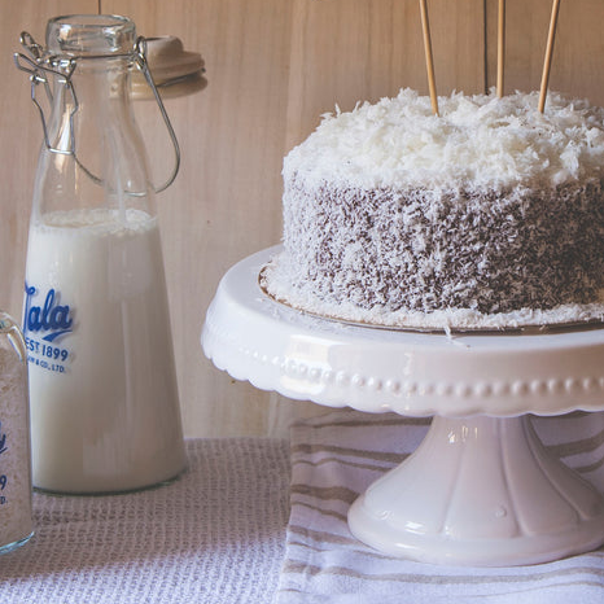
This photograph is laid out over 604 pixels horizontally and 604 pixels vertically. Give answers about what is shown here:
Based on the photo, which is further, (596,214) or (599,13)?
(599,13)

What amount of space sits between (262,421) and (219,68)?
0.33 metres

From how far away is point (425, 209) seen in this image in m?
0.75

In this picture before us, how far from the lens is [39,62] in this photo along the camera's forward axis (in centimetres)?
92

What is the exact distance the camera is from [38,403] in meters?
0.94

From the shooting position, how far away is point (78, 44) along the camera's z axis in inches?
36.1

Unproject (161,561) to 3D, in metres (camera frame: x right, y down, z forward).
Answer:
(-0.10, 0.18, 0.85)

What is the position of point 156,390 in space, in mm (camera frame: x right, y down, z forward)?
(-113, 69, 959)

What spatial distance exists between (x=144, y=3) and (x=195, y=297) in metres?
0.27

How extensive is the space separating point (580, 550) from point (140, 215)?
404mm

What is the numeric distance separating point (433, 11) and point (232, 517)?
467 millimetres

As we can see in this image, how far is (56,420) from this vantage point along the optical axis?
944 millimetres

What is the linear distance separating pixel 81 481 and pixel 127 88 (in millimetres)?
304

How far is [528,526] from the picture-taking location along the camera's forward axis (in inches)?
32.8

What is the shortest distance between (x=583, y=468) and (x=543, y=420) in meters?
0.10

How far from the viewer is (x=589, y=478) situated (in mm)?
969

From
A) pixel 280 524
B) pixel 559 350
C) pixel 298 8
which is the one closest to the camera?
pixel 559 350

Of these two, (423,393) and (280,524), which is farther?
(280,524)

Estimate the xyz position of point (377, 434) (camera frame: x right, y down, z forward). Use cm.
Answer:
(6, 11, 105)

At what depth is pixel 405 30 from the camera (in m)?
1.07

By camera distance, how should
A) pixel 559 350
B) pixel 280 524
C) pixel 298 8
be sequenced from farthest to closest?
1. pixel 298 8
2. pixel 280 524
3. pixel 559 350

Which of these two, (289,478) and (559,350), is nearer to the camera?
(559,350)

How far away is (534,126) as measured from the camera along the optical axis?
79 centimetres
